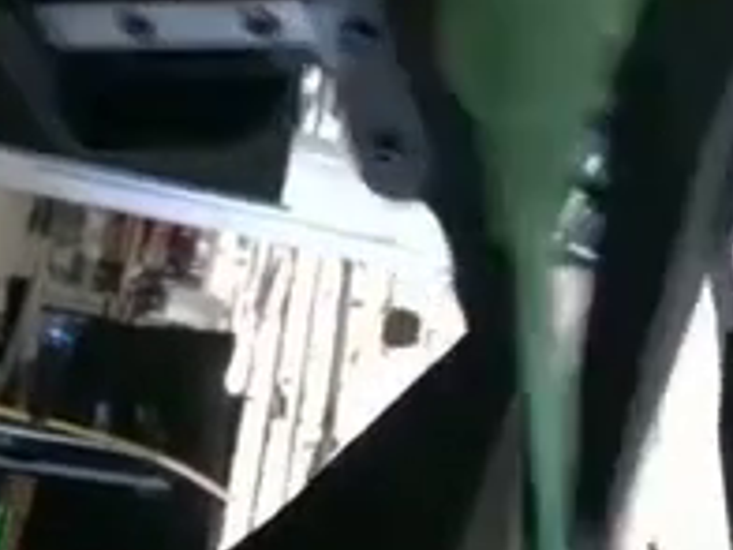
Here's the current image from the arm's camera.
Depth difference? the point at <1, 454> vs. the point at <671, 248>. 2.75 m
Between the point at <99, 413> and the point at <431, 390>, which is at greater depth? the point at <99, 413>
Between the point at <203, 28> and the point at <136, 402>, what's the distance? 3.01 m
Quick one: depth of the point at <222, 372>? 3.34 m
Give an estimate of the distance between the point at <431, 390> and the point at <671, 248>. 0.06 m
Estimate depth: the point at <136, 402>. 3.14 m
